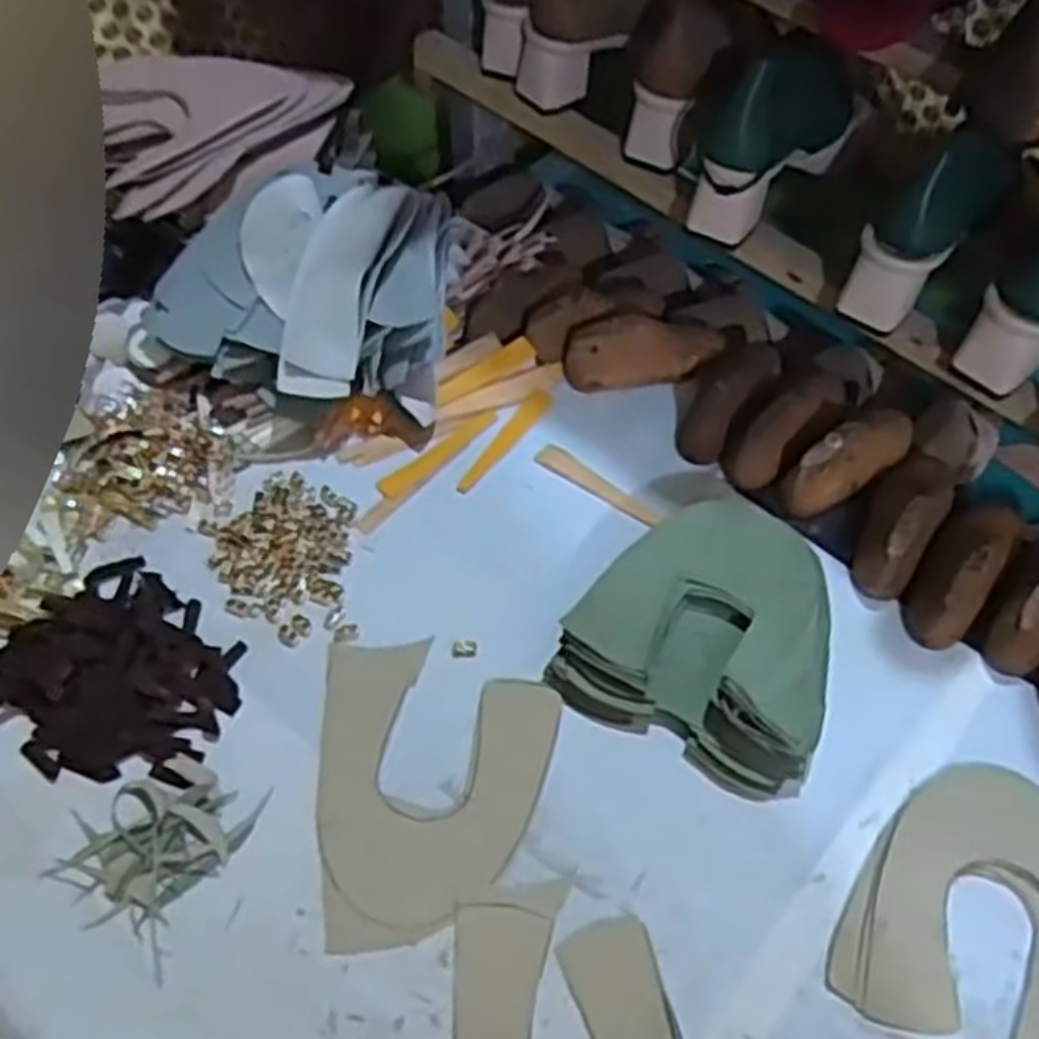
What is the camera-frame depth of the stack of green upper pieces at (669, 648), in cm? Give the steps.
Edges: (567, 611), (818, 742)
Actual size across the line of sight ≈ 19.1 cm
Size in the image = √((818 − 567)² + (742 − 611)²) = 283 px
Focal length ≈ 1020 px
Distance = focal length × actual size / size in the image = 1020 × 19.1 / 283 = 68.8 cm
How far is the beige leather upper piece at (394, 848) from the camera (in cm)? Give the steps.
Edges: (414, 643), (414, 943)
Actual size across the line of sight ≈ 18.9 cm
Size in the image = 943 − 643 = 300 px
Distance = focal length × actual size / size in the image = 1020 × 18.9 / 300 = 64.3 cm
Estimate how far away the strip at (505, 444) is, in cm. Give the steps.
Edges: (547, 390), (460, 493)
Actual size across the line of sight ≈ 10.7 cm
Size in the image = √((547 − 460)² + (493 − 390)²) = 135 px
Distance = focal length × actual size / size in the image = 1020 × 10.7 / 135 = 80.8 cm
